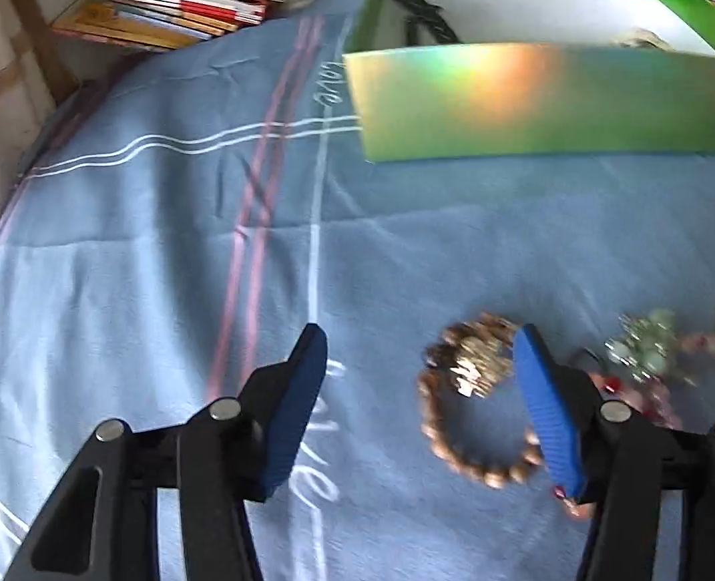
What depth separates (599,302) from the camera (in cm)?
16.0

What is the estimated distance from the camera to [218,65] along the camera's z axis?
1.182 ft

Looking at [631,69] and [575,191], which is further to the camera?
[575,191]

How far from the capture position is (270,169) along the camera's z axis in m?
0.251

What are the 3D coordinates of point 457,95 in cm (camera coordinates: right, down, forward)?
(4.8, -9.6, 18.3)

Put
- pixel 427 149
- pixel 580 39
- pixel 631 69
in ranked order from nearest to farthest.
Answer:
pixel 631 69
pixel 427 149
pixel 580 39

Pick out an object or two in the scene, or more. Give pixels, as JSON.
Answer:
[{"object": "brown bead bracelet", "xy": [470, 431]}]

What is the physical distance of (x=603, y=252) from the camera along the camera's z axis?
0.172 meters

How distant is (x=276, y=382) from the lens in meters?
0.093

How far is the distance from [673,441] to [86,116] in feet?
1.867

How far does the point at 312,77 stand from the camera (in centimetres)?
30.4

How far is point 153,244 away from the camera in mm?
235

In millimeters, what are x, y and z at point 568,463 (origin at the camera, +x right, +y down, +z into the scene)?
(39, 36, 68)

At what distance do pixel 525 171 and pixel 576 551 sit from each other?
0.192 metres

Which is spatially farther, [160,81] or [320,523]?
[160,81]

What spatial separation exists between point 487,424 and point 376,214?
0.121 metres

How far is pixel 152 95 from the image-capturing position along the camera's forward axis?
358 millimetres

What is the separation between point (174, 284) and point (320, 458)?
126 mm
